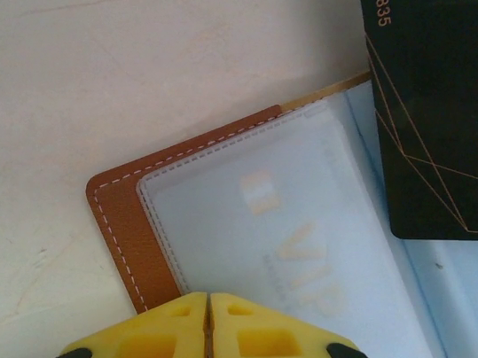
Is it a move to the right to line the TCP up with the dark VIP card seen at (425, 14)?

Yes

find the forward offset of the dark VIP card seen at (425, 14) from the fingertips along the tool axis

0.018 meters along the approach axis.

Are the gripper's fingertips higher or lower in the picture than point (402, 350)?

In the picture, the gripper's fingertips appear higher than point (402, 350).

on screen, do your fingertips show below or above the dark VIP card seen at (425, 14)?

The fingertips appear below the dark VIP card seen at (425, 14) in the 2D image.

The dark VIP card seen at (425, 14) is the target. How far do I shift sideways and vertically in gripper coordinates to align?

It's 0.049 meters right and 0.072 meters up.

